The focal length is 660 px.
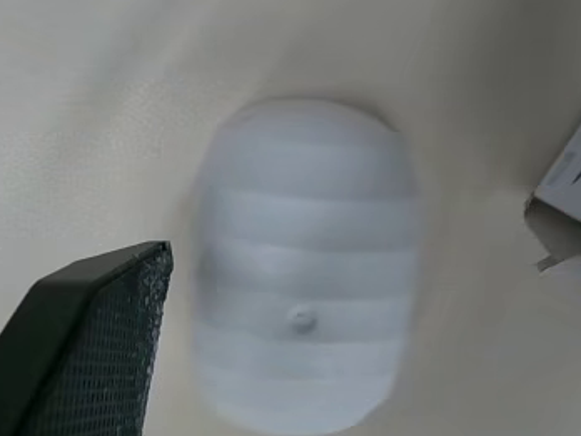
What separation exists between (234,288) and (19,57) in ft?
0.20

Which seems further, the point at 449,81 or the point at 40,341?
the point at 449,81

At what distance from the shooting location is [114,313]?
80 mm

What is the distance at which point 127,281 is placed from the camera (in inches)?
3.33

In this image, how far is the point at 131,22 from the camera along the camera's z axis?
4.91 inches

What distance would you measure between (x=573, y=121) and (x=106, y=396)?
10.1cm

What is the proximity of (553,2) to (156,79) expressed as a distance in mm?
78

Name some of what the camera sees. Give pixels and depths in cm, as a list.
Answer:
- case lid (304, 288): 12.4 cm

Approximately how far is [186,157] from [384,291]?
4.6cm

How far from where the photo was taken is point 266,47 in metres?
0.12

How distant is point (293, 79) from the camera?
125mm

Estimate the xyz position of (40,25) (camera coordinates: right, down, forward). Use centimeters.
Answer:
(-4.7, -3.6, 12.6)

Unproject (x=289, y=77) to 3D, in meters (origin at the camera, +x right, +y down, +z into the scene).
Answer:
(0.000, -0.027, 0.125)

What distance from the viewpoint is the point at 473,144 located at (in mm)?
127

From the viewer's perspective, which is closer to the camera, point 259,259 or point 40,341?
point 40,341

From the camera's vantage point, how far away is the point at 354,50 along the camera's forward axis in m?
0.12

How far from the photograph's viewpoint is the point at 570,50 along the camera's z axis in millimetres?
125
